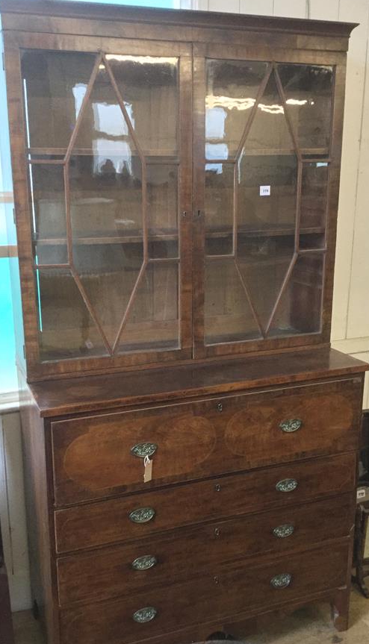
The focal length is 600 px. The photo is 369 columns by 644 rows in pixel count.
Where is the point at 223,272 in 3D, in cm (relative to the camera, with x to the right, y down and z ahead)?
(12, -15, 184)

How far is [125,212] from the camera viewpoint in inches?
67.9

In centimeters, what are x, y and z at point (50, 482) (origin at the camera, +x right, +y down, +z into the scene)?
(-35, 41, 153)

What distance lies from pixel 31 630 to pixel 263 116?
5.99 feet

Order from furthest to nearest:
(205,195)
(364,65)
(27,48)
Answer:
(364,65) → (205,195) → (27,48)

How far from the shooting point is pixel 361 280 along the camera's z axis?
7.83 ft

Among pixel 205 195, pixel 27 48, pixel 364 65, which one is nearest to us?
pixel 27 48

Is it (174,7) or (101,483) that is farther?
(174,7)

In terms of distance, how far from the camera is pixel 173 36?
1.60m

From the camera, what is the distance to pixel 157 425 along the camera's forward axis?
5.25 ft

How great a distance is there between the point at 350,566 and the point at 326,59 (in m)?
1.61

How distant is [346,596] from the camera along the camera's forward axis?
6.56ft

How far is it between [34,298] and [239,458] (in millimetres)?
735

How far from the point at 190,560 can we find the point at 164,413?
1.57 ft

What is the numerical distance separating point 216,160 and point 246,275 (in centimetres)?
36

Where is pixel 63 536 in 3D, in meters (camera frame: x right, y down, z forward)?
(-0.32, 0.57, 1.57)

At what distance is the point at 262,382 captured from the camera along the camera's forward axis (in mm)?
1700

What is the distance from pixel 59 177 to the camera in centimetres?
161

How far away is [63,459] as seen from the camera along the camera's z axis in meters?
1.52

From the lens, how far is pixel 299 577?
1.92 meters

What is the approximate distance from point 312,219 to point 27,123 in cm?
91

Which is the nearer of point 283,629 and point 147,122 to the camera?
point 147,122

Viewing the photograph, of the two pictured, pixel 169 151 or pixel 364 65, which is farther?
pixel 364 65
